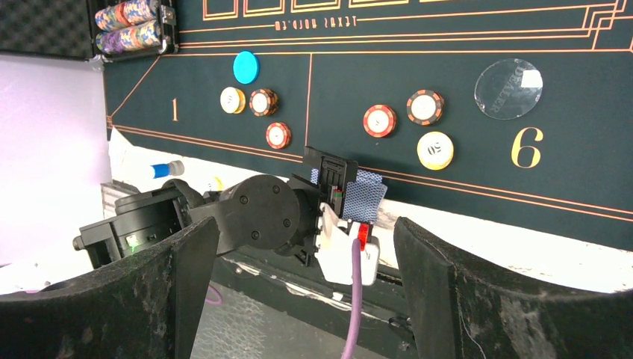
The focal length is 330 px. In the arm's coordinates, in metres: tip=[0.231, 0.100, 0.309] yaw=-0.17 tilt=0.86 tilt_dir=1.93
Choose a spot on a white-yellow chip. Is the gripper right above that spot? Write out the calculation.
White-yellow chip: at (436, 149)
Spot straight below the gripper: (433, 164)
Error right in the picture ~ 0.003 m
Error up in the picture ~ 0.019 m
Picture right, in the arm's axes = (cos(yaw), sin(yaw)) = (cos(-0.17), sin(-0.17)) = (0.986, -0.169)
Picture up, in the arm's axes = (-sin(yaw), cos(yaw)) = (0.169, 0.986)
Move = error right * picture right + error up * picture up = 0.003 * (0.986, -0.169) + 0.019 * (0.169, 0.986) = (0.006, 0.018) m
New position = tip + move = (0.231, 0.100) + (0.006, 0.018) = (0.237, 0.118) m
Length of the move = sqrt(0.006**2 + 0.018**2) = 0.019 m
Lined up (within 0.02 m)? 0.019 < 0.02, so yes
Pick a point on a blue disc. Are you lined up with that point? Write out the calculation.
Blue disc: at (245, 63)
Spot straight below the gripper: (433, 164)
Error right in the picture ~ -0.296 m
Error up in the picture ~ 0.148 m
Picture right, in the arm's axes = (cos(yaw), sin(yaw)) = (cos(-0.17), sin(-0.17)) = (0.986, -0.169)
Picture up, in the arm's axes = (-sin(yaw), cos(yaw)) = (0.169, 0.986)
Move = error right * picture right + error up * picture up = -0.296 * (0.986, -0.169) + 0.148 * (0.169, 0.986) = (-0.267, 0.196) m
New position = tip + move = (0.231, 0.100) + (-0.267, 0.196) = (-0.036, 0.296) m
Length of the move = sqrt((-0.267)**2 + 0.196**2) = 0.331 m
Lined up (within 0.02 m)? 0.331 >= 0.02, so no
